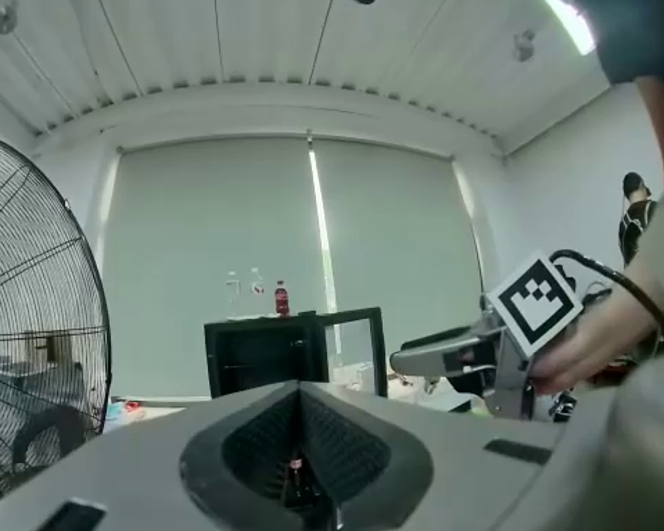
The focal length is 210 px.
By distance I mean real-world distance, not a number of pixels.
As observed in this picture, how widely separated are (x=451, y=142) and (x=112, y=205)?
3.53m

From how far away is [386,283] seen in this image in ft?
5.67

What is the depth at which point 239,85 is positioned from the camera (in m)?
1.37

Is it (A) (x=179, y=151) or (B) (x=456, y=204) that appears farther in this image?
(B) (x=456, y=204)

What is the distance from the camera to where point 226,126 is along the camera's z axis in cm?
151.3

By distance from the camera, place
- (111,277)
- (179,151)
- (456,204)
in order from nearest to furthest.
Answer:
(111,277)
(179,151)
(456,204)

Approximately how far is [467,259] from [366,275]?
1.24 meters

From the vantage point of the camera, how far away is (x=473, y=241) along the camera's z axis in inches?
85.30

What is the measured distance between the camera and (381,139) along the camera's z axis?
200.3cm

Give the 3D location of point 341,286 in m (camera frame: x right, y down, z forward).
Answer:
(0.076, 0.159, 1.605)

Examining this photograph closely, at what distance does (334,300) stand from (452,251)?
1348 millimetres

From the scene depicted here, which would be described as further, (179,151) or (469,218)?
(469,218)

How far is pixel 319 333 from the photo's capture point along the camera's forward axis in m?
0.68

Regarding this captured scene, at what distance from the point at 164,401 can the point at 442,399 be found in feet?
6.91

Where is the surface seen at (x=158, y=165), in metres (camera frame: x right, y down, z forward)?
(-1.448, -0.897, 1.338)

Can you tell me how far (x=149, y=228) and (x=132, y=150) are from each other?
0.91 meters

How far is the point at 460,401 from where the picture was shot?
4.842ft

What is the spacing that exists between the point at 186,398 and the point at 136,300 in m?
0.81

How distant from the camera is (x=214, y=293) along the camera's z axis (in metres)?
1.30

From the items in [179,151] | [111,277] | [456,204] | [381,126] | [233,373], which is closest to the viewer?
[233,373]

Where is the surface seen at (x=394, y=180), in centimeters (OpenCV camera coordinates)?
(61.7, -81.7, 197.4)

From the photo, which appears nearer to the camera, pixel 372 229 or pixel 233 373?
pixel 233 373

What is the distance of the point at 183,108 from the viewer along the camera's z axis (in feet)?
4.19
